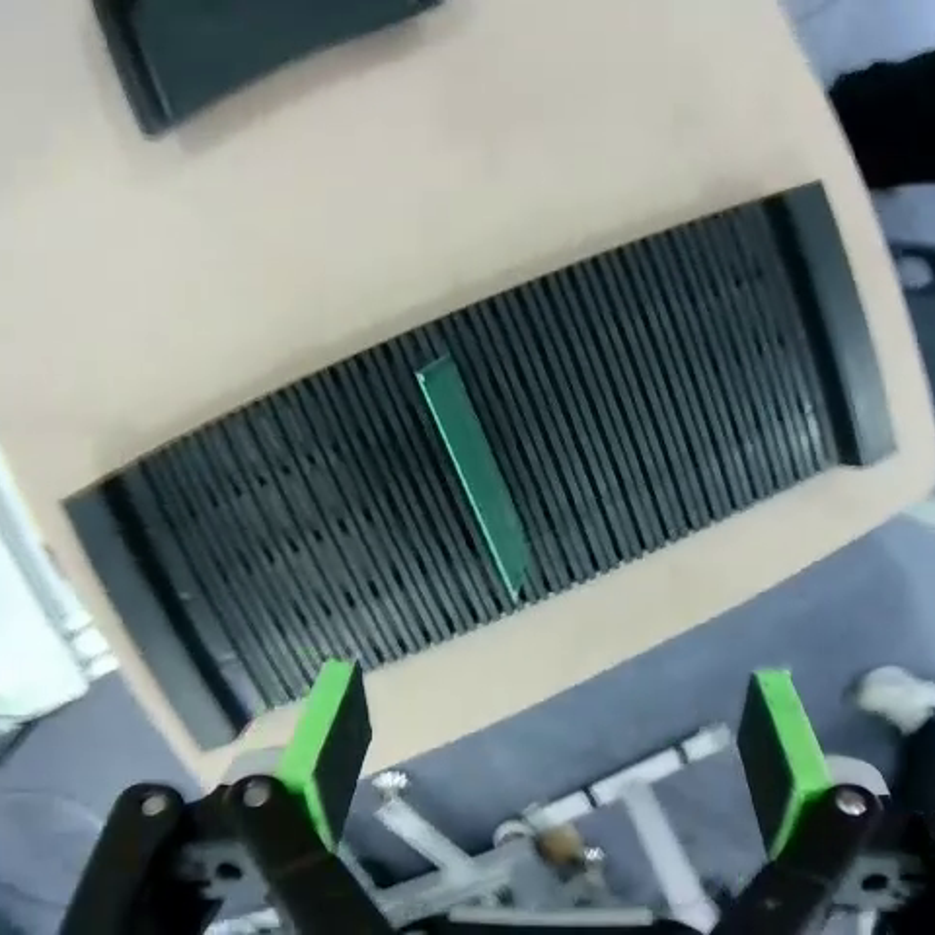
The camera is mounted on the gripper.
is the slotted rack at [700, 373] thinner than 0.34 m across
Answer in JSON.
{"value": true}

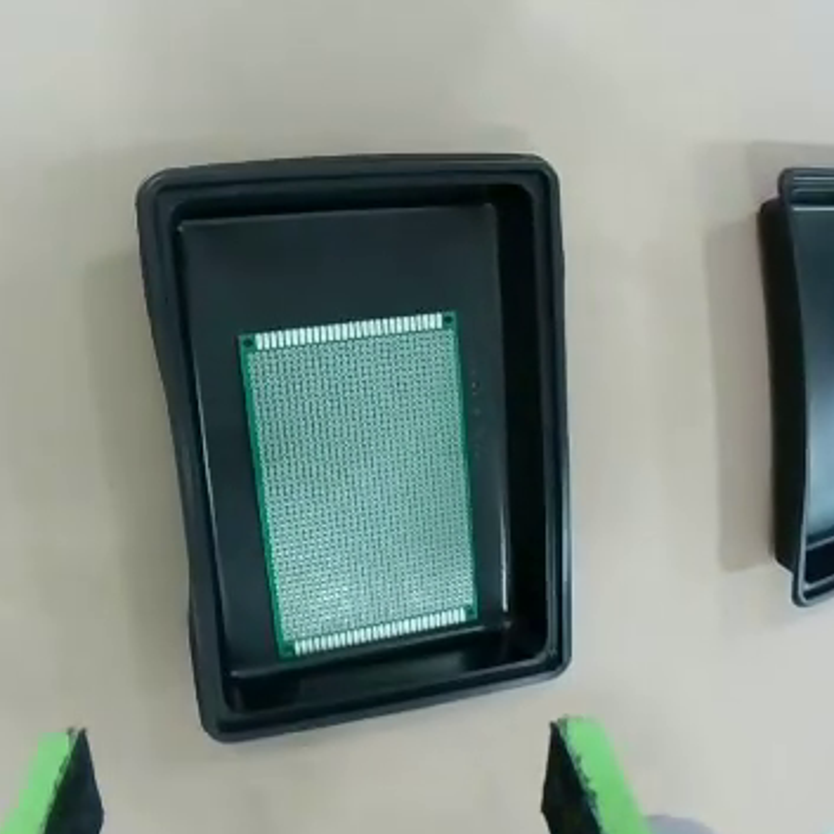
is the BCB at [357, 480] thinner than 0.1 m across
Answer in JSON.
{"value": true}

